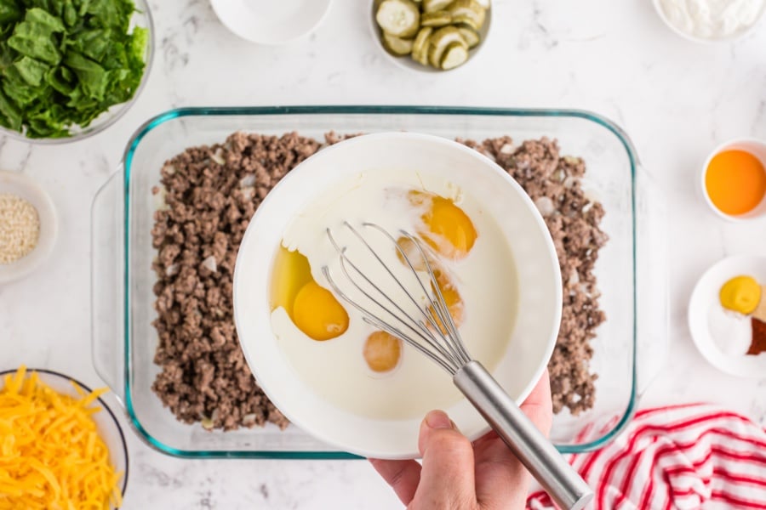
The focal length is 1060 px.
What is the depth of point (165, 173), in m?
0.695
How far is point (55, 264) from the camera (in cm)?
74.6
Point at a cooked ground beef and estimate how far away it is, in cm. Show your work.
Pixel: (223, 224)
Endpoints: (155, 286), (604, 241)
Apparent size = √((604 − 155)² + (286 − 241)²) = 451 px
True size ≈ 29.4 cm
Depth = focal length × true size ÷ apparent size = 1060 × 29.4 ÷ 451 = 69.1 cm
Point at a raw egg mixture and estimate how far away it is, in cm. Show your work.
Pixel: (342, 328)
Endpoints: (301, 377), (478, 202)
Apparent size = √((478 − 301)² + (377 − 202)²) = 249 px
True size ≈ 14.2 cm
Depth = focal length × true size ÷ apparent size = 1060 × 14.2 ÷ 249 = 60.4 cm
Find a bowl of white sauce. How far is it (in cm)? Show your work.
Pixel: (351, 349)
Endpoints: (254, 372), (533, 204)
Apparent size = √((533 − 254)² + (372 − 204)²) = 326 px
True size ≈ 18.4 cm
Depth = focal length × true size ÷ apparent size = 1060 × 18.4 ÷ 326 = 59.8 cm
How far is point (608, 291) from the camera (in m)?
0.714
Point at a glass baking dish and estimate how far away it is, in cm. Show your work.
Pixel: (475, 123)
Endpoints: (92, 272), (662, 251)
Apparent size = √((662 − 92)² + (272 − 251)²) = 570 px
True size ≈ 38.2 cm
Depth = focal length × true size ÷ apparent size = 1060 × 38.2 ÷ 570 = 71.0 cm
